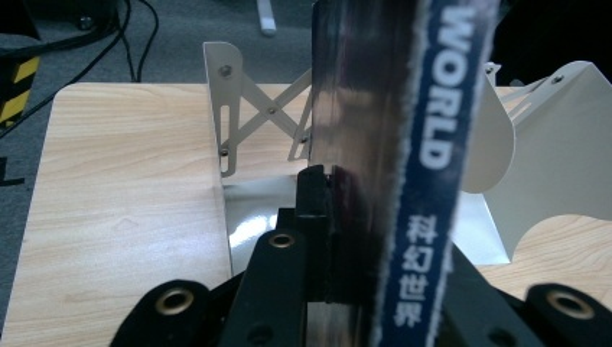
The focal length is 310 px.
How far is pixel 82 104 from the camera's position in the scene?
0.336 m

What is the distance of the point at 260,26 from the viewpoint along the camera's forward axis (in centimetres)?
143.9

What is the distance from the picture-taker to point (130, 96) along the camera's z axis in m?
0.355

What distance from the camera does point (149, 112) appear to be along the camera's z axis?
35.0cm

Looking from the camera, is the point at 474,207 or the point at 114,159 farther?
the point at 474,207

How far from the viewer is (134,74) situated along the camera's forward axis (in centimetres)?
116.0

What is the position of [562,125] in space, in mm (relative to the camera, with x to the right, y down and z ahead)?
(252, -48, 306)

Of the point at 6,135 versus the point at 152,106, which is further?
the point at 6,135

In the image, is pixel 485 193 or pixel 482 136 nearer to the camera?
pixel 482 136

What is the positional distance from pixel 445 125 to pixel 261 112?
22.9 centimetres

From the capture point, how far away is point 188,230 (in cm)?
29.4

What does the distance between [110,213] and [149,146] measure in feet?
0.259

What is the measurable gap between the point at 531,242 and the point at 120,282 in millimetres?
445

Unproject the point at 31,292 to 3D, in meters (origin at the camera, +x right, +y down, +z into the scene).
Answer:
(-0.215, 0.093, 0.243)

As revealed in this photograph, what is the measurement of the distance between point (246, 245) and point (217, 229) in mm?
32

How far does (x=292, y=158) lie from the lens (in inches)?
13.02

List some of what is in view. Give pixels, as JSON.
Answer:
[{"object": "white expandable book rack", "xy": [238, 114]}]

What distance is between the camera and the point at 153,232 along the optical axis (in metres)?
0.287
